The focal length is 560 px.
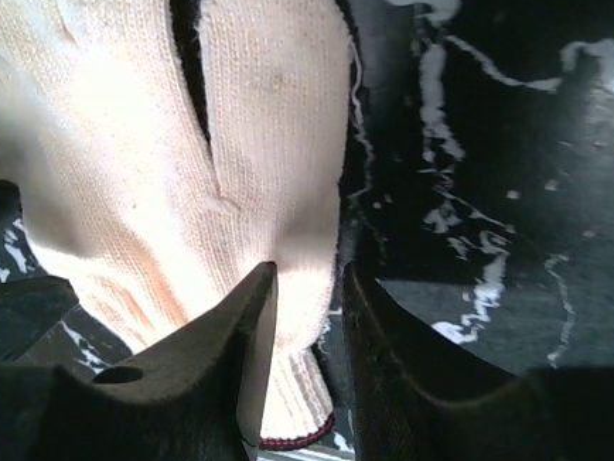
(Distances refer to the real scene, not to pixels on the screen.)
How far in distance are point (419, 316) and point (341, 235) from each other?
33 mm

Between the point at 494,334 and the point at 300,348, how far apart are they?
0.059 metres

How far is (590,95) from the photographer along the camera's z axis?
0.100 metres

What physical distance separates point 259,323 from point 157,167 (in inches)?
2.33

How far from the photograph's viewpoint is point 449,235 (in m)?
0.133

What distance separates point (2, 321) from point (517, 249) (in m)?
0.130

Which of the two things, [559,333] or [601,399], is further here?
[559,333]

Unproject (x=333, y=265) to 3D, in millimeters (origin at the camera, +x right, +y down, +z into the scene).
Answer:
(7, 9, 151)

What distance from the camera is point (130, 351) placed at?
0.758 feet

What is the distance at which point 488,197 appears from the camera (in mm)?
122

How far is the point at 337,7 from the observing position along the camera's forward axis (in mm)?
106

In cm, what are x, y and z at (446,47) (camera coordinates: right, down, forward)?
(2.7, -3.5, 10.4)

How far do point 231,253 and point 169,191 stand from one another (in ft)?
0.080

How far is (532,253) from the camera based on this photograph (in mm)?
128

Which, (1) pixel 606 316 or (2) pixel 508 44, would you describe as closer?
(2) pixel 508 44

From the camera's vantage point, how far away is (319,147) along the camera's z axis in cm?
12.7

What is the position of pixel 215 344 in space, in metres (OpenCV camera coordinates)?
(-0.014, 0.018, 0.089)

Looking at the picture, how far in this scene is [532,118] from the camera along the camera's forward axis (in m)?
0.107

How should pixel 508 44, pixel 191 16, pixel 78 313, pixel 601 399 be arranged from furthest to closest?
pixel 78 313 → pixel 191 16 → pixel 508 44 → pixel 601 399

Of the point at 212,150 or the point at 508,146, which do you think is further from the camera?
the point at 212,150

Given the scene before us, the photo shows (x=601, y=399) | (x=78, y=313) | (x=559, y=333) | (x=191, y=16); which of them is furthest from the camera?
(x=78, y=313)

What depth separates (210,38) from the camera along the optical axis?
11.5 cm

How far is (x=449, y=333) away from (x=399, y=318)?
5.9cm
